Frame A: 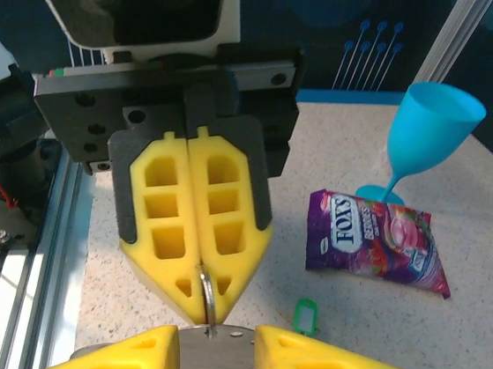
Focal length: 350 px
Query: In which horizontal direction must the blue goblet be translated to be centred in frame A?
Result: left
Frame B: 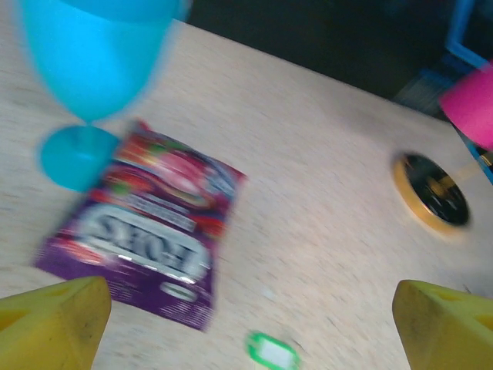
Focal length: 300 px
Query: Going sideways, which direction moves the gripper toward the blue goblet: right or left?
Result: left
